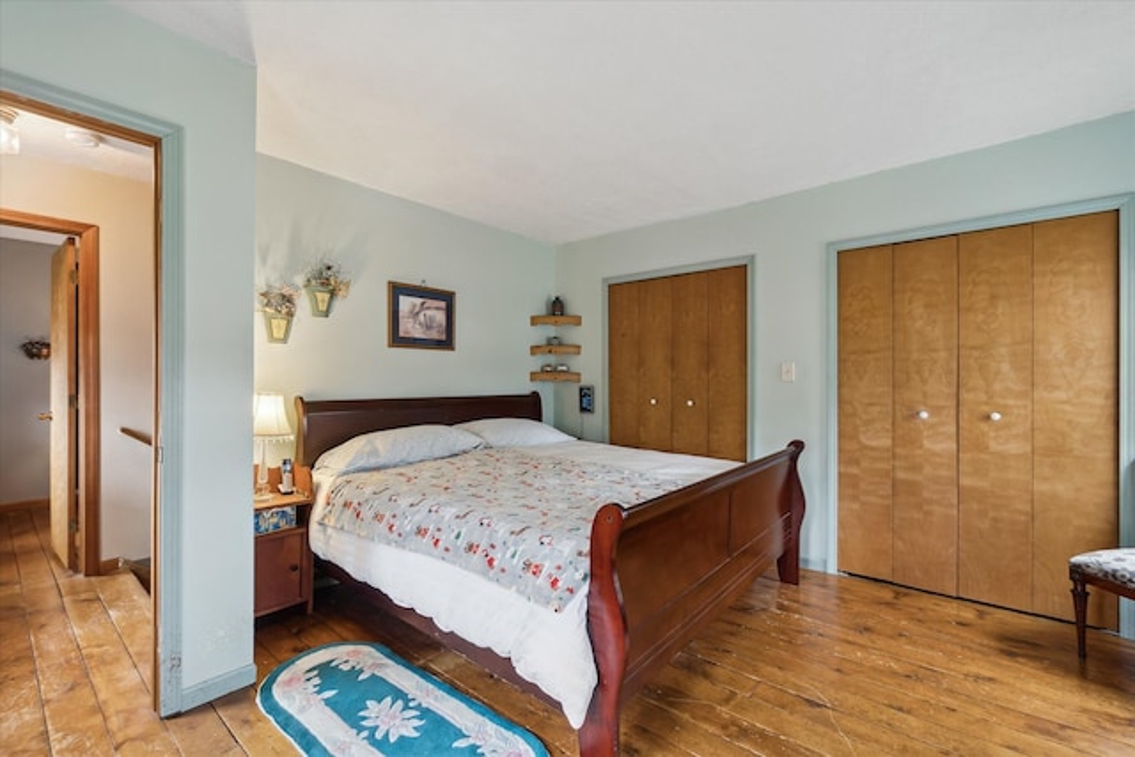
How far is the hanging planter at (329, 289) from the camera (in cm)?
308.6
